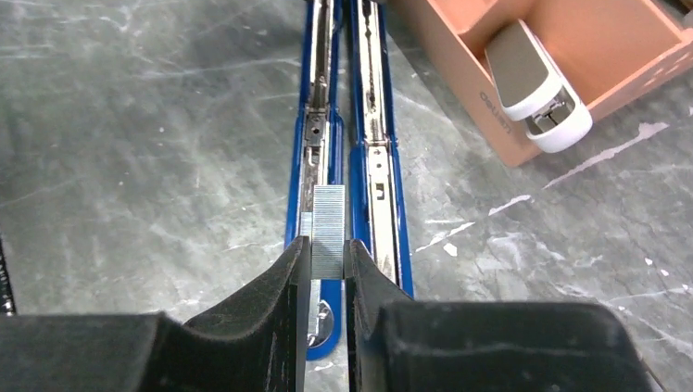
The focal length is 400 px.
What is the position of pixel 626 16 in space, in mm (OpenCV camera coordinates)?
(144, -92, 205)

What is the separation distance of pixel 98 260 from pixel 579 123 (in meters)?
0.283

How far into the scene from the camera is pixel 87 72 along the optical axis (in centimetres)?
29.0

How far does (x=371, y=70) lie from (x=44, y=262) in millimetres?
240

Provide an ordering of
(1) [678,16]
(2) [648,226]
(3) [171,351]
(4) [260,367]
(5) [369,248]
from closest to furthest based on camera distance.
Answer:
(3) [171,351], (4) [260,367], (5) [369,248], (2) [648,226], (1) [678,16]

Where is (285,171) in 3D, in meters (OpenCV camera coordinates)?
(-0.040, -0.016, 0.265)

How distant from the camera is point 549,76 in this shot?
0.607 ft

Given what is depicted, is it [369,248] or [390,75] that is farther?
[390,75]

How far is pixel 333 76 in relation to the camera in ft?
0.864

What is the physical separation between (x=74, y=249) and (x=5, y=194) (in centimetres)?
6.6

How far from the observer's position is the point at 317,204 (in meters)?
0.158

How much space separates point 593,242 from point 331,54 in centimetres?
20.6

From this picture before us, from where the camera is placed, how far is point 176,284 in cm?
24.4

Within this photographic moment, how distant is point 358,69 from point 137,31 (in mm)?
173

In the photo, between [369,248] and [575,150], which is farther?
[575,150]

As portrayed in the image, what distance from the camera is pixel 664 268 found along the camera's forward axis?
0.244m

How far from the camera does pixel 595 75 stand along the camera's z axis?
24.1 cm

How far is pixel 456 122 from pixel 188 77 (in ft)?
0.629

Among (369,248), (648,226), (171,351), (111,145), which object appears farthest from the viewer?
(111,145)

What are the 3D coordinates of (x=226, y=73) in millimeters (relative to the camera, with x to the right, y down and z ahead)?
(-86, -88, 288)

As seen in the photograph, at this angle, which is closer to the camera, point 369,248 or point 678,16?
point 369,248

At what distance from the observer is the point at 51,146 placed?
0.893 feet

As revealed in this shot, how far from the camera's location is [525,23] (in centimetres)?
26.7
